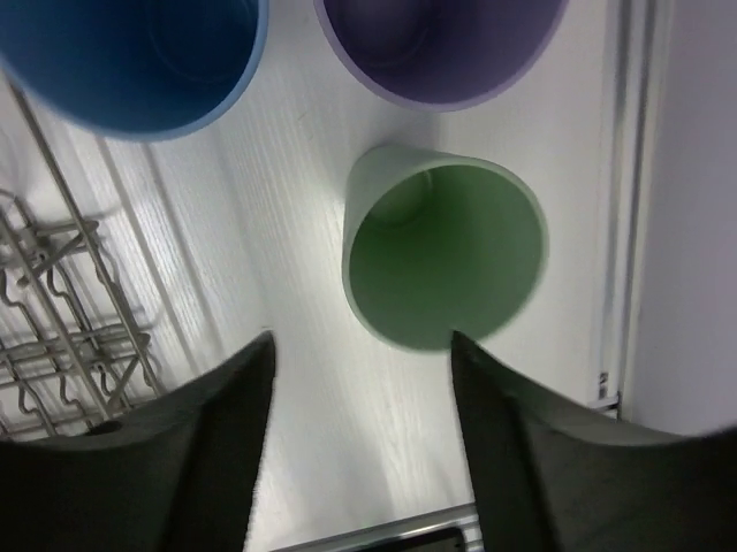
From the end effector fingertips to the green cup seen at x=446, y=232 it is 14 cm.
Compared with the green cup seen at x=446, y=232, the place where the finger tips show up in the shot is lower.
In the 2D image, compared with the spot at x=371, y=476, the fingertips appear higher.
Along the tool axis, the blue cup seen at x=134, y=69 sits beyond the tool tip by 13 cm.
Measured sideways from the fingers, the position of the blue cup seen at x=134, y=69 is 11 cm left.
